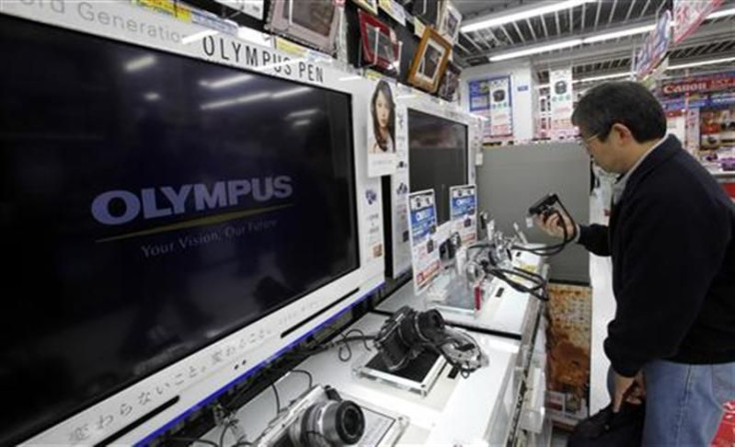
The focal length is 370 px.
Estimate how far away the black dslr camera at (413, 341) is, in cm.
115.4
